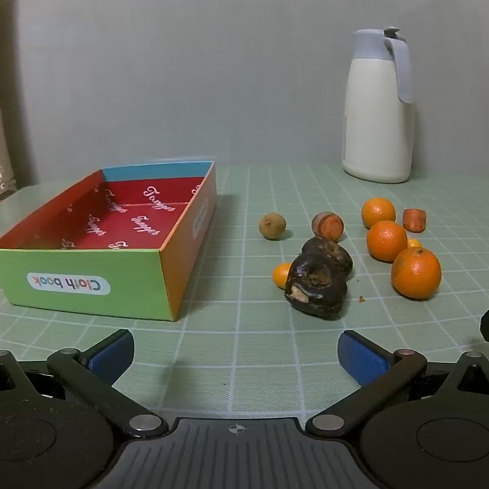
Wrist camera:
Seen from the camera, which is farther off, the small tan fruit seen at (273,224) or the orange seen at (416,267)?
The small tan fruit, it's more distant.

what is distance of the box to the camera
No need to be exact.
Roughly 19cm from the viewpoint.

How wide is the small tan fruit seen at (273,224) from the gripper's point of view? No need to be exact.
I'd estimate 3cm.

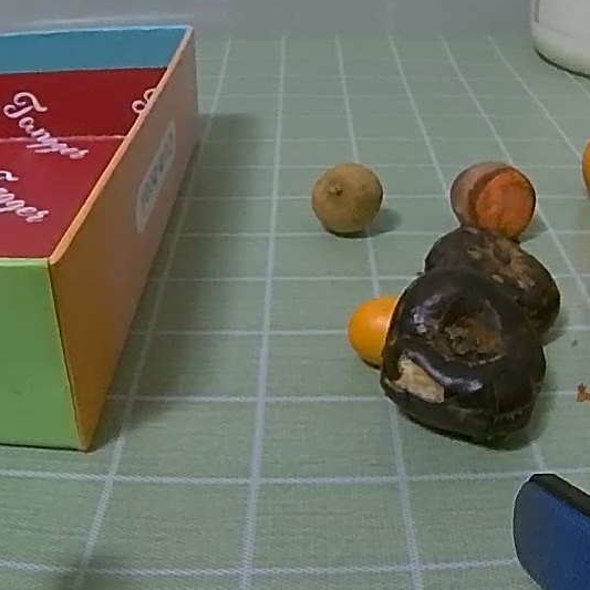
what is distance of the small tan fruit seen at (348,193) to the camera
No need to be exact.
Roughly 30cm from the viewpoint.

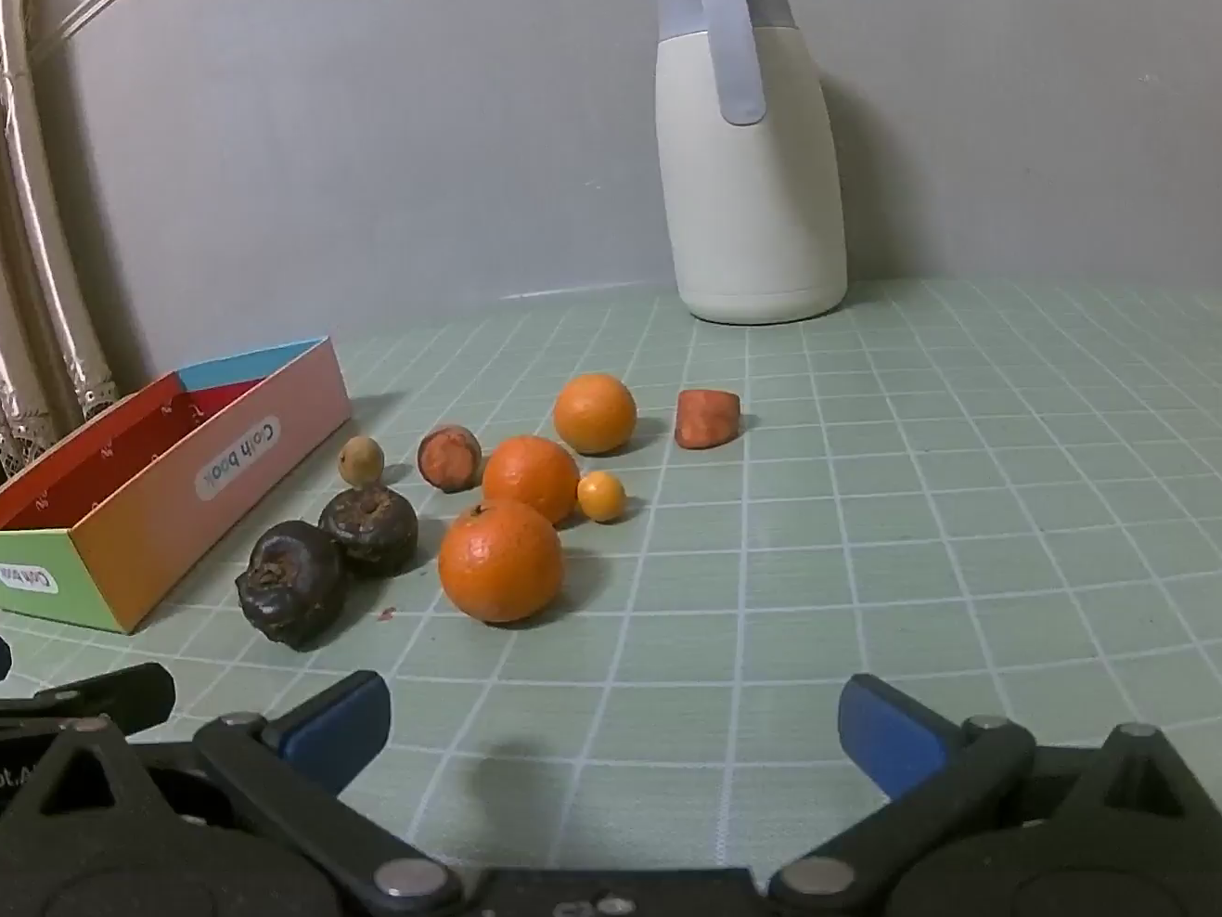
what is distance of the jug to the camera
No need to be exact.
Roughly 40cm from the viewpoint.

